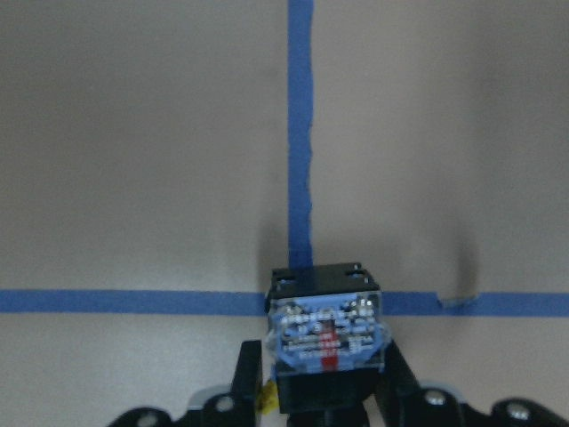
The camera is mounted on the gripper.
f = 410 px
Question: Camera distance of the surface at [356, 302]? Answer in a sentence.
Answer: The surface at [356, 302] lies at roughly 0.125 m from the camera.

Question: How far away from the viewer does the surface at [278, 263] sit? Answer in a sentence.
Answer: The camera sees the surface at [278, 263] at a depth of 0.167 m.

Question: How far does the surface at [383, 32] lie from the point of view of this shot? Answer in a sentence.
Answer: As far as I can tell, the surface at [383, 32] is 0.159 m from the camera.

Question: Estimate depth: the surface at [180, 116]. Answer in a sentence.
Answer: The range from the camera to the surface at [180, 116] is 0.166 m.

